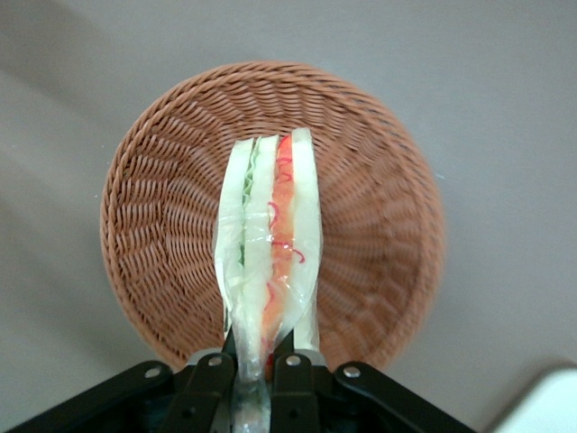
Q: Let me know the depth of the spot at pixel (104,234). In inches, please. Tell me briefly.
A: Depth: 12.4 inches.
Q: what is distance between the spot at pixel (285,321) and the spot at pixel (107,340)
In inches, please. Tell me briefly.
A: They're about 13.5 inches apart.
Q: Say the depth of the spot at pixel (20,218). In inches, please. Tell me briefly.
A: Maybe 15.1 inches.
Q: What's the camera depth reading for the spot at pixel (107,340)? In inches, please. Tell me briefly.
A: About 15.5 inches.
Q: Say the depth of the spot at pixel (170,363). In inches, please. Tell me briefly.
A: The spot at pixel (170,363) sits about 12.8 inches away.
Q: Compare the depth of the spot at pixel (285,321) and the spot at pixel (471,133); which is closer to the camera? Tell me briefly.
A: The spot at pixel (285,321) is nearer.
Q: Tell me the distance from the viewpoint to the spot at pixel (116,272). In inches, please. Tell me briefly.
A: Maybe 12.4 inches.
